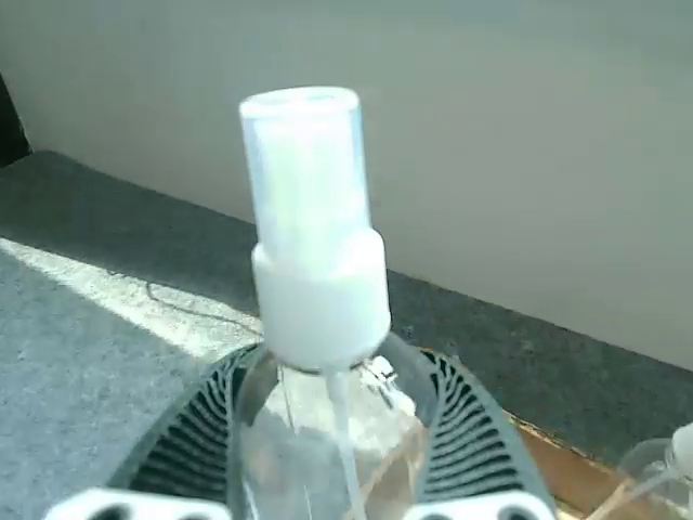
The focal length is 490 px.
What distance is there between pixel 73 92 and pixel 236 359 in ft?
1.708

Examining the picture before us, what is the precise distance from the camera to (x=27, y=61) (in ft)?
1.699

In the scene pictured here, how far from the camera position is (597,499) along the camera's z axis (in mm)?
238

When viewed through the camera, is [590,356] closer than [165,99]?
Yes

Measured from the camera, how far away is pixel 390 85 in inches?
13.46

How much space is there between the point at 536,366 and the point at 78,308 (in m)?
0.355

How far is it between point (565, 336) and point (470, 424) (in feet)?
1.033

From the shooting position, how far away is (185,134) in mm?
466

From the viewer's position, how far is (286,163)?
83 millimetres

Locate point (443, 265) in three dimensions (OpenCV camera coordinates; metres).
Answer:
(0.071, 0.004, 0.406)

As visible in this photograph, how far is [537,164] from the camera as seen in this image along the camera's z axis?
0.324m

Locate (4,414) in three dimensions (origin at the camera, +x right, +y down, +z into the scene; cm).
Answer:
(-22.7, 9.9, 31.3)

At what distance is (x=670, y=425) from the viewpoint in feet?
1.034

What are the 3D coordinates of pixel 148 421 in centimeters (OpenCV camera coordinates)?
(-13.3, 10.2, 31.1)

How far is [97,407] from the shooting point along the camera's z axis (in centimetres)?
31.8

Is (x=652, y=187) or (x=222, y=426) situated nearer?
(x=222, y=426)

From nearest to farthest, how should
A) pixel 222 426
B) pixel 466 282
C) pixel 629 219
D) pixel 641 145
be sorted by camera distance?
1. pixel 222 426
2. pixel 641 145
3. pixel 629 219
4. pixel 466 282

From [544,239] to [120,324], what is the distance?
12.75 inches

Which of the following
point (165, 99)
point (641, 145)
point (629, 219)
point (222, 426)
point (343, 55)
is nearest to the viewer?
point (222, 426)

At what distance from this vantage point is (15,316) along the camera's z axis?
38.3 centimetres

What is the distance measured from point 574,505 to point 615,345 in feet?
0.468

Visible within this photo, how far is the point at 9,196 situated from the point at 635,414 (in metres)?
0.616
